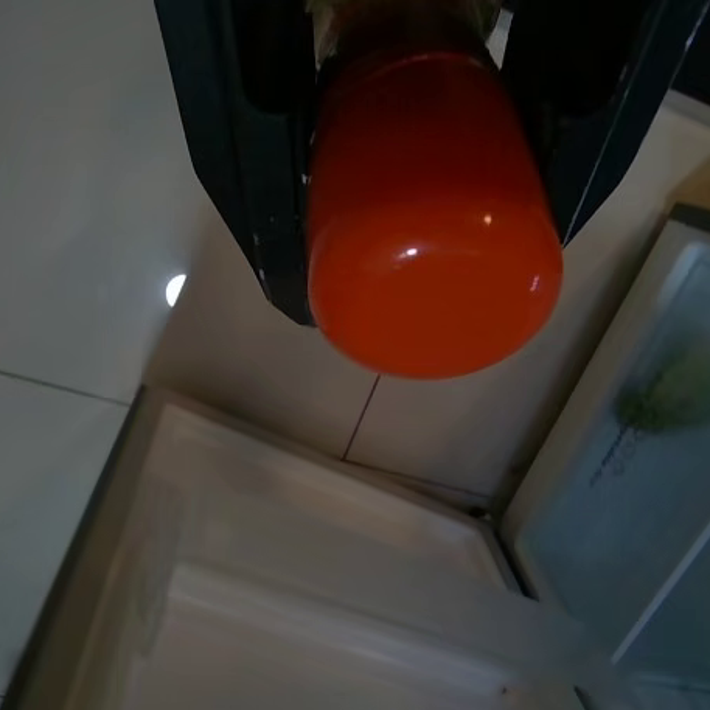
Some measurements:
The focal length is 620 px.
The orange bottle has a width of 2.5 cm.
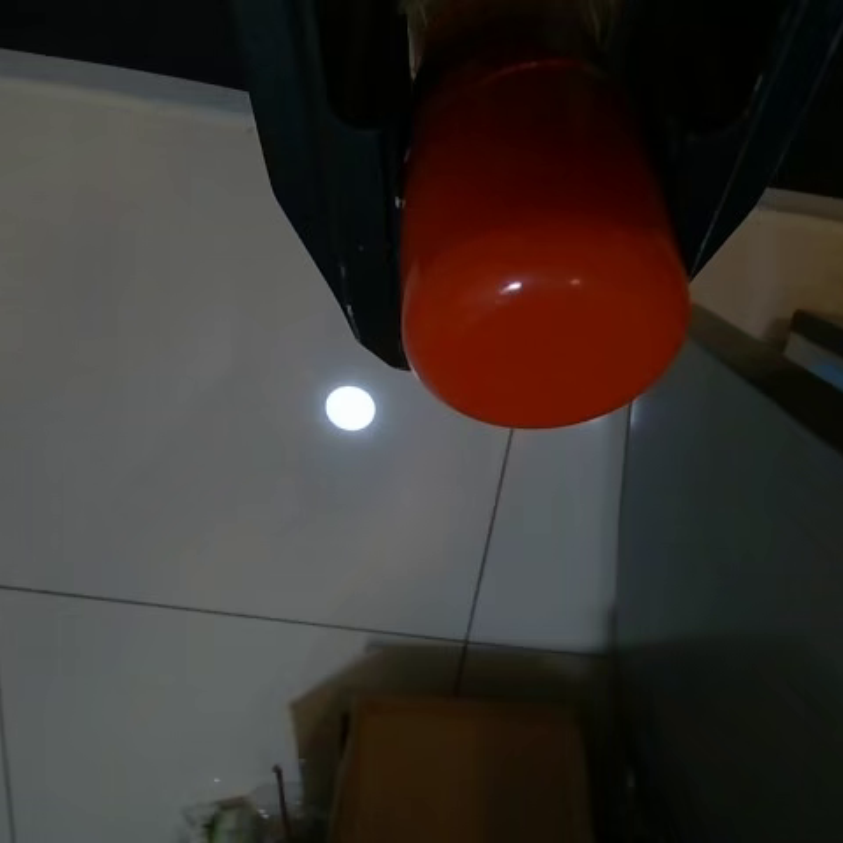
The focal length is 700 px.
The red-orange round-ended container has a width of 2.5 cm.
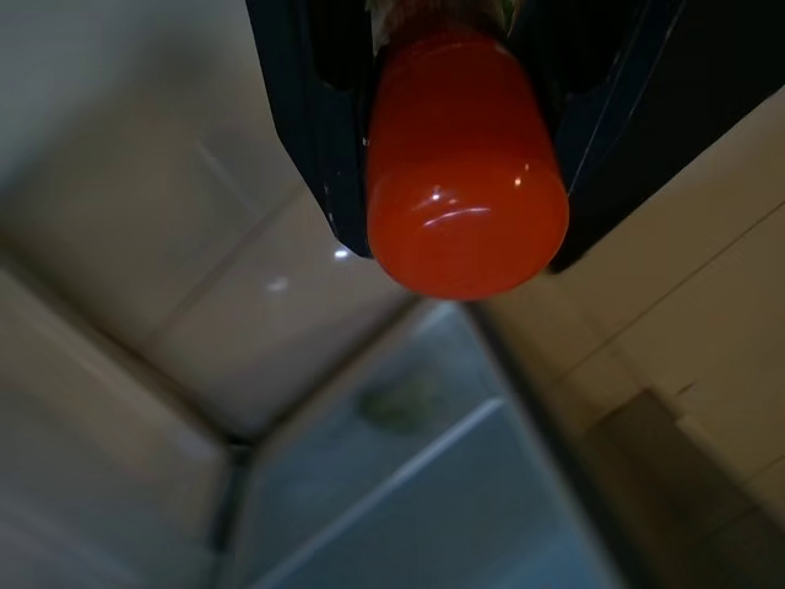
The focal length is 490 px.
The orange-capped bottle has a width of 2.5 cm.
